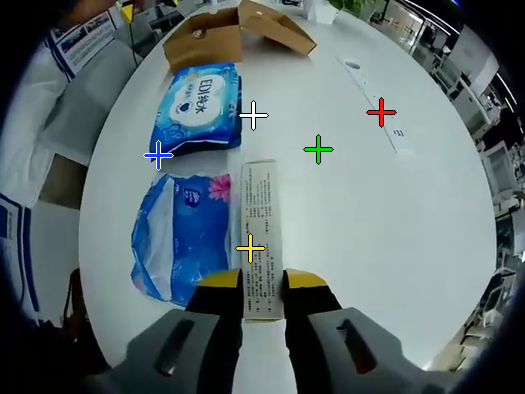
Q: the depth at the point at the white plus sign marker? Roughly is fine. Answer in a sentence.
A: The depth of the point at the white plus sign marker is 23 centimetres.
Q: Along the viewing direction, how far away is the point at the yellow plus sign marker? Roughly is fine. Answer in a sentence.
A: The depth at the point at the yellow plus sign marker is 11 centimetres.
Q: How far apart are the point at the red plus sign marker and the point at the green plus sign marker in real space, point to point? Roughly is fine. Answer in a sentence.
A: Measured in 3D, the distance from the point at the red plus sign marker to the point at the green plus sign marker is 17 centimetres.
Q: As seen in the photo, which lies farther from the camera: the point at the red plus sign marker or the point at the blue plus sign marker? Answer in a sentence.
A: For the point at the red plus sign marker versus the point at the blue plus sign marker, the deeper object is the point at the red plus sign marker.
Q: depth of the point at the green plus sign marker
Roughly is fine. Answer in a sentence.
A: The photo places the point at the green plus sign marker at a depth of 21 centimetres.
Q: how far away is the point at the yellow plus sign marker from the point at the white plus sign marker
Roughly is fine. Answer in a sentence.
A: Measured point to point, the point at the white plus sign marker and the point at the yellow plus sign marker are 19 centimetres apart.
